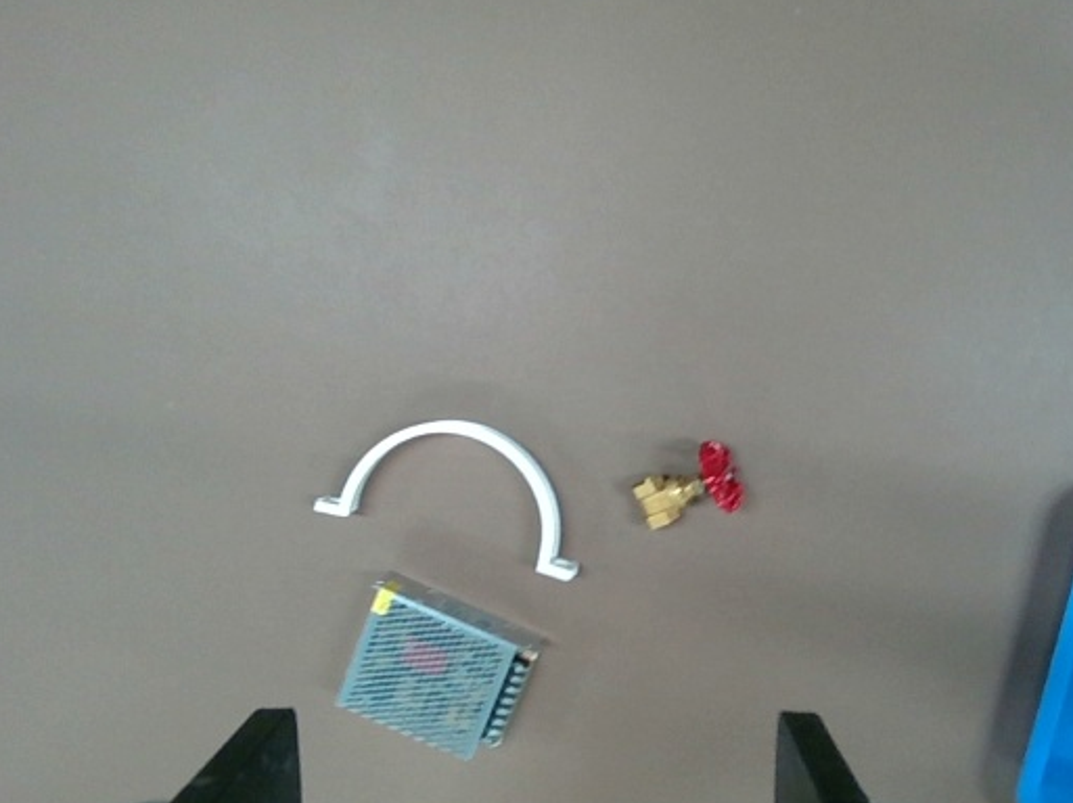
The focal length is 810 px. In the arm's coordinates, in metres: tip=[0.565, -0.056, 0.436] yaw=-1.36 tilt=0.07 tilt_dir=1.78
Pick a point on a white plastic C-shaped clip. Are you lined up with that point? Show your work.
White plastic C-shaped clip: at (551, 565)
Where the gripper would land: (617, 481)
Gap right in the image ≈ -0.048 m
Gap up in the image ≈ -0.058 m
Image right, in the arm's axes = (cos(yaw), sin(yaw)) = (cos(-1.36), sin(-1.36)) = (0.209, -0.978)
Image up, in the arm's axes = (-sin(yaw), cos(yaw)) = (0.978, 0.209)
Move = gap right × image right + gap up × image up = -0.048 × (0.209, -0.978) + (-0.058) × (0.978, 0.209) = (-0.067, 0.035) m
Target = tip + move = (0.565, -0.056) + (-0.067, 0.035) = (0.498, -0.021) m
Distance to move = √((-0.067)² + 0.035²) = 0.076 m
Lined up (within 0.02 m)? 0.076 ≥ 0.02, so no
